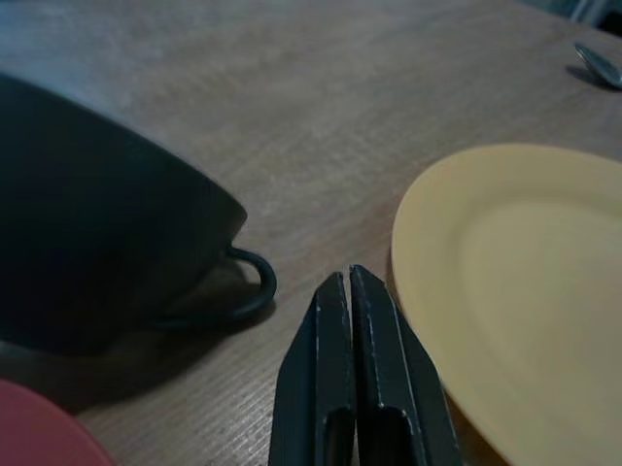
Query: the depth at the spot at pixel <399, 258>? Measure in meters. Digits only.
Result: 0.155
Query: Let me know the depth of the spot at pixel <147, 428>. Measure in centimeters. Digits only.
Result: 12.2
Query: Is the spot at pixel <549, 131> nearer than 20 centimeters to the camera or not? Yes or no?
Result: no
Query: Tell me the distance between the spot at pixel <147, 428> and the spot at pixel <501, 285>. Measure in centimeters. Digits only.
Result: 14.4
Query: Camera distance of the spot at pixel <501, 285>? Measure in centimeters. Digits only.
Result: 16.9
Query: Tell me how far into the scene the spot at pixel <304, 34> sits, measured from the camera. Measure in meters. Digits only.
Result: 0.344
